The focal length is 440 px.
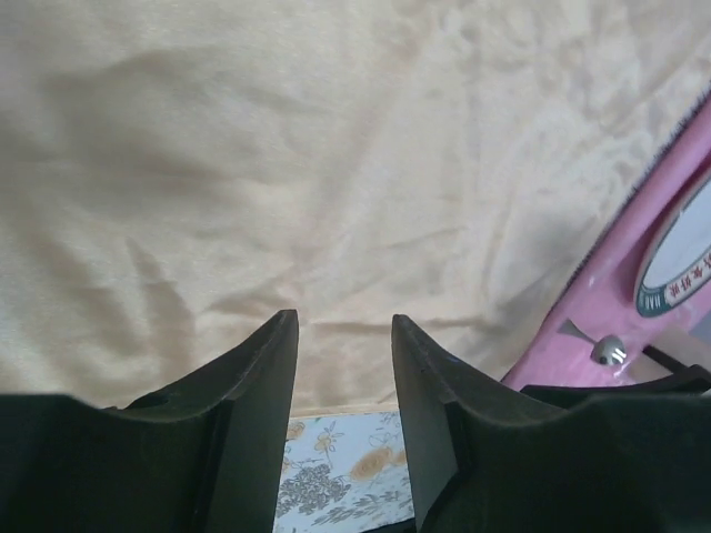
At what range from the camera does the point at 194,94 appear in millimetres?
153

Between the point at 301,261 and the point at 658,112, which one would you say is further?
the point at 658,112

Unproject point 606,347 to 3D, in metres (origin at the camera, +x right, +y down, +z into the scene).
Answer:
(0.284, 0.084, 0.474)

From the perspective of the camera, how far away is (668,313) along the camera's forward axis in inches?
19.62

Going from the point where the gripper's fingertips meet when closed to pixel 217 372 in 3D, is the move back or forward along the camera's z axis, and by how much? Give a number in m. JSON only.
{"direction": "back", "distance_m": 0.058}

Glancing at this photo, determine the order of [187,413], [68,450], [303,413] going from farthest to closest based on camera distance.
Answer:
[303,413] > [187,413] > [68,450]

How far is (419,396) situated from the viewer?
92 millimetres

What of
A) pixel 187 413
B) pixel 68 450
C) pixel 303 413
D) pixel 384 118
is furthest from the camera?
pixel 303 413

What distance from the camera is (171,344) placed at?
20.5 centimetres

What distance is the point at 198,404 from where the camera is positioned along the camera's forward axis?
72 millimetres

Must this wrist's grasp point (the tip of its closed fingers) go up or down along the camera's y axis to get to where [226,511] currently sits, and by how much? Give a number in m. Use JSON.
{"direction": "down", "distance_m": 0.021}

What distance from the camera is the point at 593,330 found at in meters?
0.447

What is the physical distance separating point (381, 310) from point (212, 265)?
11.2 centimetres

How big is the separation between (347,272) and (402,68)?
10.4cm

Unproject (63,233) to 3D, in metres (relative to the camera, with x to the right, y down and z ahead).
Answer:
(-0.103, -0.013, 0.156)

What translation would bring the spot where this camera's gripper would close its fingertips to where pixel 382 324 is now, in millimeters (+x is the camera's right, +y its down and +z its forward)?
(24, 16, 126)

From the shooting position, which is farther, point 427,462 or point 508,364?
point 508,364

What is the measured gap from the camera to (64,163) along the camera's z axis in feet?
0.475

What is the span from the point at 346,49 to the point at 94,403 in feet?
0.632

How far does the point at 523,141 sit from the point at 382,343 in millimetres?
150

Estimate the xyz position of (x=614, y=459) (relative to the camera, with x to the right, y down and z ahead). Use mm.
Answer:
(20, 14, 32)

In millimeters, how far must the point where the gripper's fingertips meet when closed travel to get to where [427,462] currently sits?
71

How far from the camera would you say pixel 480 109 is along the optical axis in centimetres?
22.0

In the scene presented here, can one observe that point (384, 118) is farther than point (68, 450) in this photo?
Yes

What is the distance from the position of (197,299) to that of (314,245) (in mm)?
61

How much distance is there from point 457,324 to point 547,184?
11.3 centimetres

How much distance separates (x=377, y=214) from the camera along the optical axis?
0.735ft
